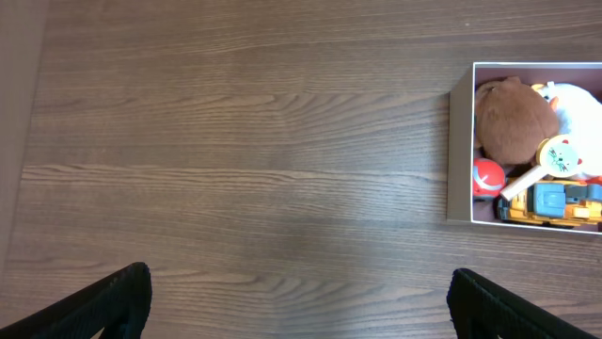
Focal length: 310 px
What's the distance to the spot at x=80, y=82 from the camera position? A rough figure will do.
56 centimeters from the camera.
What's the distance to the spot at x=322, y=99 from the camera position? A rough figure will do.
48 centimeters from the camera.
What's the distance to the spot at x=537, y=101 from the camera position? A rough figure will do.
35 centimeters from the camera.
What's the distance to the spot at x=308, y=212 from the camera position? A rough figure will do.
46 centimeters from the camera.
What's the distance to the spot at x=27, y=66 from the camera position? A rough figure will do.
56 centimeters from the camera.
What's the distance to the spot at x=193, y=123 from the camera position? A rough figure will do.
51 centimeters from the camera.
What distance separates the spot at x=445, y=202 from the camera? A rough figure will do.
I'd say 43 centimeters.
